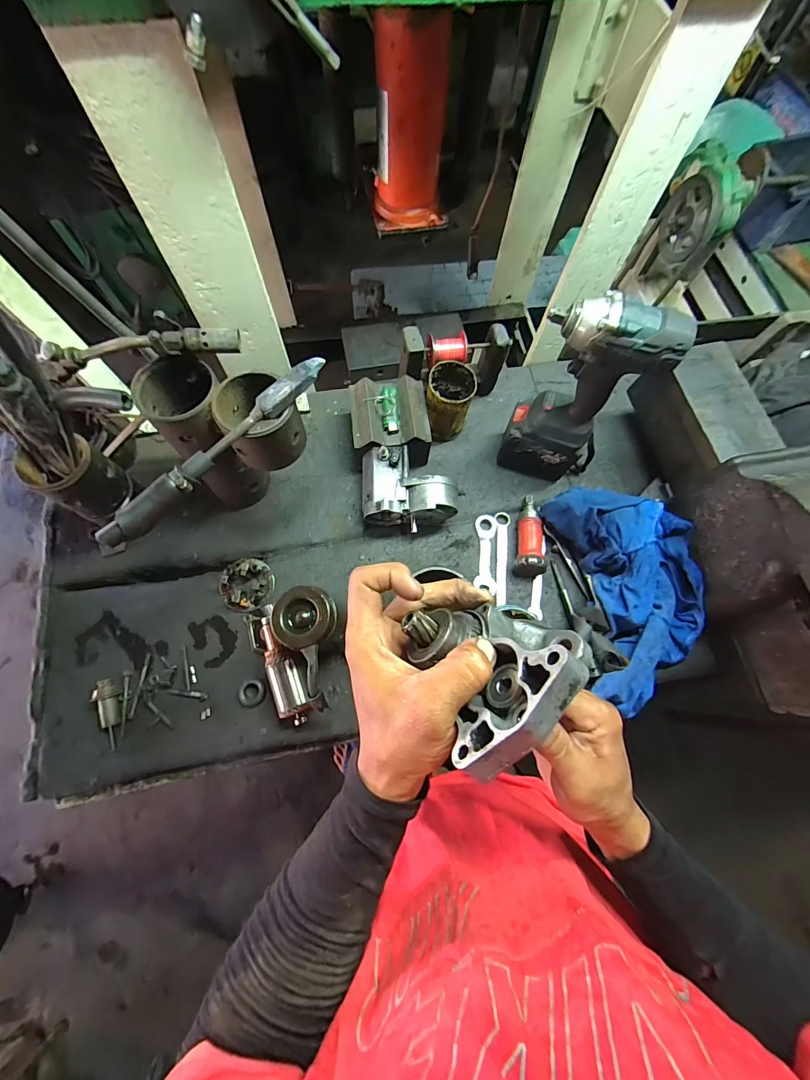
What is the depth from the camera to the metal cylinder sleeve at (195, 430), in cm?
52.7
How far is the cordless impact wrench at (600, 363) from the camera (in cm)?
54.1
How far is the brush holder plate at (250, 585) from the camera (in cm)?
58.4
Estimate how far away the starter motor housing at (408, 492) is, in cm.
59.8
